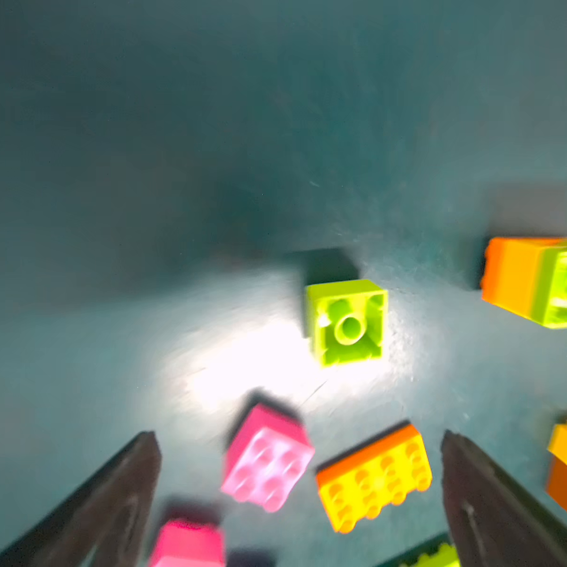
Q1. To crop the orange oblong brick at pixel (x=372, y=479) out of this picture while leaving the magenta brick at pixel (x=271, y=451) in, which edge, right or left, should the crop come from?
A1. right

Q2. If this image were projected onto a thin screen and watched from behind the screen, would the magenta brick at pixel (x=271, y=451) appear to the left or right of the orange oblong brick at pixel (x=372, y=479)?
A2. right

